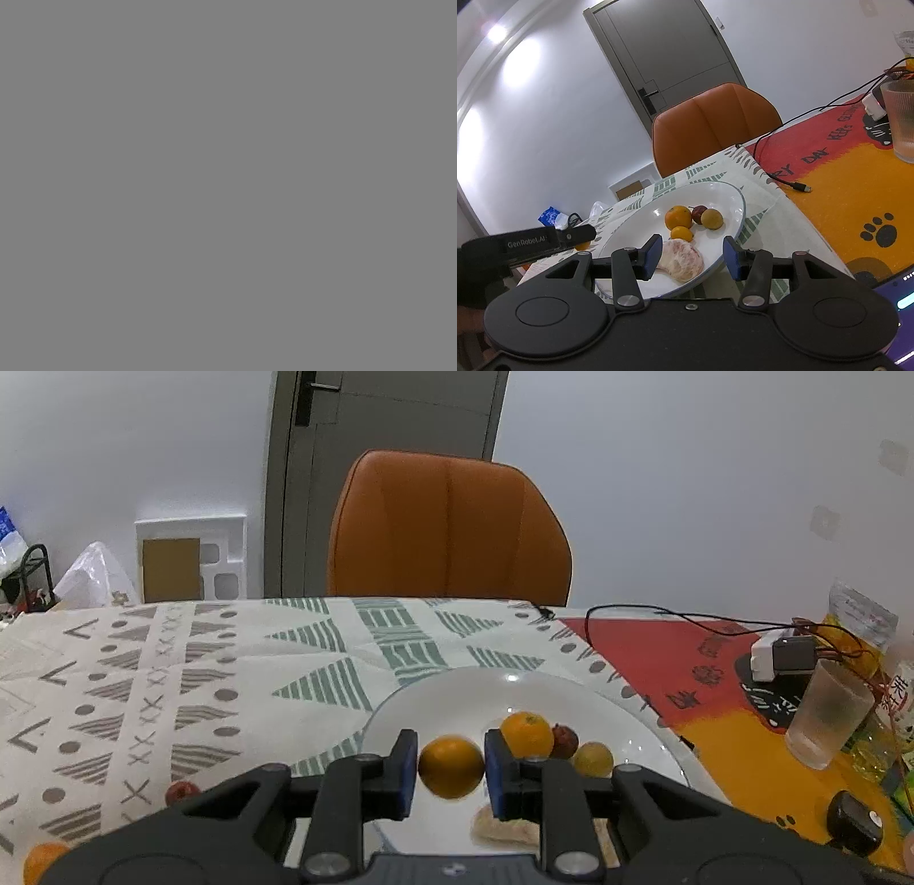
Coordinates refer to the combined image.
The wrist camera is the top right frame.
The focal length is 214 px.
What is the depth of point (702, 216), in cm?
26.5
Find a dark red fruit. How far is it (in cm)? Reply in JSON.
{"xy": [699, 213], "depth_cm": 28.2}
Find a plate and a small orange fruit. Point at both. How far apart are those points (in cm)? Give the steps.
Plate: at (633, 228), depth ≈ 32.5 cm
Small orange fruit: at (682, 233), depth ≈ 25.9 cm
Difference across the image ≈ 8.0 cm
Depth difference = 32.5 - 25.9 = 6.6 cm
Straight-line distance = √(difference across the image² + depth difference²) = √(8.0² + 6.6²) = 10.4 cm
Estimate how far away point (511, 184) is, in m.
1.70
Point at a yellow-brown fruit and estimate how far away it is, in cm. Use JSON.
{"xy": [712, 218], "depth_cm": 25.8}
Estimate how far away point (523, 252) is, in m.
0.11
